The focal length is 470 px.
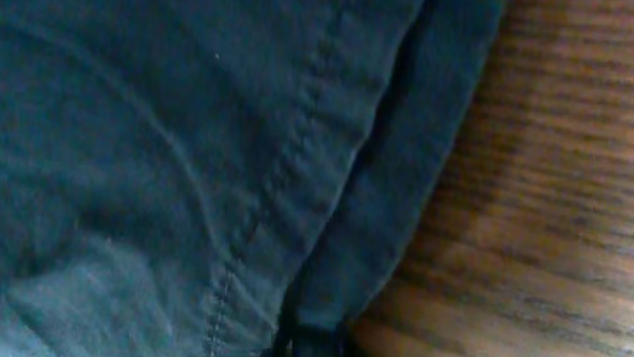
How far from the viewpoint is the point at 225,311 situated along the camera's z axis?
0.100 metres

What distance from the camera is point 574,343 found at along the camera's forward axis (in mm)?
73

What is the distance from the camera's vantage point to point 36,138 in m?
0.118

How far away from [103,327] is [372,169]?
9.0 centimetres

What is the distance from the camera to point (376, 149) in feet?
0.256

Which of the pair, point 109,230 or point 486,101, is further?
point 109,230

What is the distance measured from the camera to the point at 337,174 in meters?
0.081

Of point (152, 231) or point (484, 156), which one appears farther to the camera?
point (152, 231)

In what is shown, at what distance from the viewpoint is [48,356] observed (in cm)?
14.2

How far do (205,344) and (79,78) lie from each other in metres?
0.067

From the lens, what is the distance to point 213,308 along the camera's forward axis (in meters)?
0.100

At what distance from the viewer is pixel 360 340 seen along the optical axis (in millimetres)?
93

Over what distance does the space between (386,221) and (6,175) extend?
0.364 feet

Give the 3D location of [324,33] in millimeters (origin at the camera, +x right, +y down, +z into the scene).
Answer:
(1, -23, 74)

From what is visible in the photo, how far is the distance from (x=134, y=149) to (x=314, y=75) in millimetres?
48

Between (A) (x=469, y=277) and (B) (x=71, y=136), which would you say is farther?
(B) (x=71, y=136)

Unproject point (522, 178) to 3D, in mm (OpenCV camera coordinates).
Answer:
(30, 0, 69)

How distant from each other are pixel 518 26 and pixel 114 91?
0.080 m

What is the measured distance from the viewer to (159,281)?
106 millimetres

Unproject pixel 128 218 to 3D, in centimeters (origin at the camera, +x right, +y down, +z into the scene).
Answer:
(-4.4, 0.9, 10.8)
